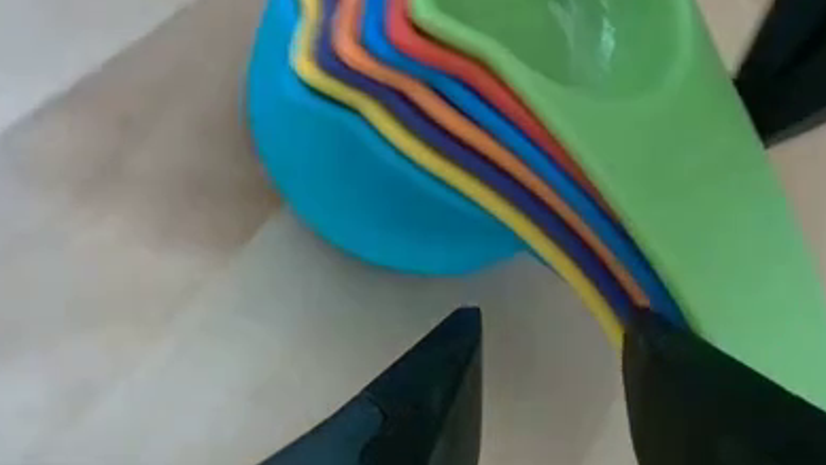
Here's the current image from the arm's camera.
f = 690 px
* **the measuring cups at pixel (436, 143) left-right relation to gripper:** Left.
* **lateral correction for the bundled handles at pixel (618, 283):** 12 millimeters right.
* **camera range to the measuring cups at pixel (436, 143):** 104 millimeters.
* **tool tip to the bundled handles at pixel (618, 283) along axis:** 7 millimeters.
